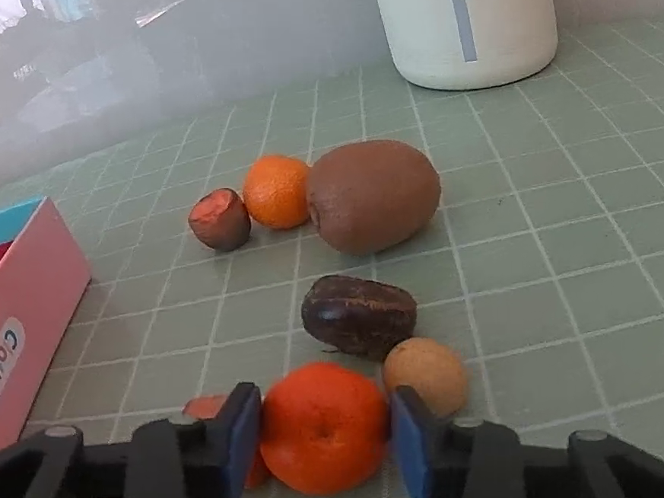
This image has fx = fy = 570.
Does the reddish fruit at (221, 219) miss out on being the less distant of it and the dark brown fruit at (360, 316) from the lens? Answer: Yes
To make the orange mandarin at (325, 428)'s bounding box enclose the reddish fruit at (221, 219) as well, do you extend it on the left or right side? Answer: Left
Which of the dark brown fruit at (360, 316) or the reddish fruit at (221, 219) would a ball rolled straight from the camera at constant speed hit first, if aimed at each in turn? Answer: The dark brown fruit
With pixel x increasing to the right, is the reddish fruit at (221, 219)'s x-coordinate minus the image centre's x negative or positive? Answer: Negative
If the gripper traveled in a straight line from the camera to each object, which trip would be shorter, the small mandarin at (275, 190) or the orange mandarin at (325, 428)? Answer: The orange mandarin
